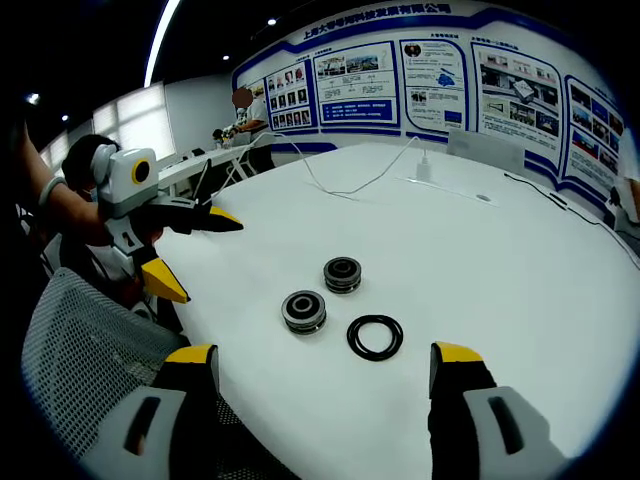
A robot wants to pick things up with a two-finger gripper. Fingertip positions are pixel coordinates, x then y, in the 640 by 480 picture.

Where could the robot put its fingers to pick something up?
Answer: [[274, 322], [336, 307]]

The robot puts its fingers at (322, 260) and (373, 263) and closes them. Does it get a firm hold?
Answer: No

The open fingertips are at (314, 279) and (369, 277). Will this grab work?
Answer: Yes

